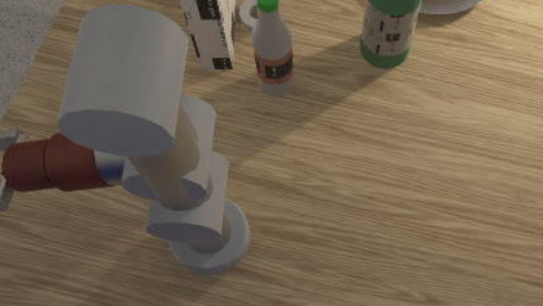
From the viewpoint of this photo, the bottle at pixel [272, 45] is 93 cm away.
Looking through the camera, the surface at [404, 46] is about 103 cm away.
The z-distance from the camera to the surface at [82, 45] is 52 cm.
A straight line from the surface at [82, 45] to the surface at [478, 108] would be 72 cm long.
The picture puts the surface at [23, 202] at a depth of 102 cm.
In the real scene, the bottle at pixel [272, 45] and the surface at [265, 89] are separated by 13 cm, point to point.
